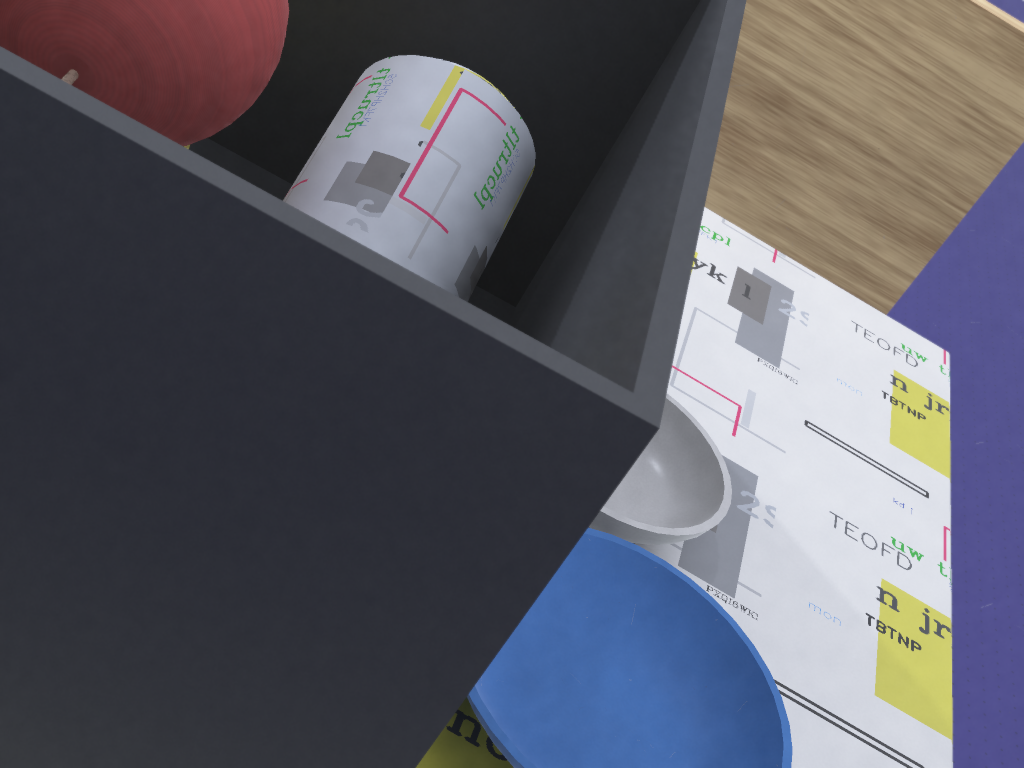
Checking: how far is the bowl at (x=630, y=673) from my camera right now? roughly 441 millimeters
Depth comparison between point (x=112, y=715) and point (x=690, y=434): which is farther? point (x=690, y=434)
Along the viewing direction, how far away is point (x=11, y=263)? roughly 239 millimeters
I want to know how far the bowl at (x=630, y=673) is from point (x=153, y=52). roughly 225 millimeters
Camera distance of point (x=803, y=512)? roughly 559 millimeters
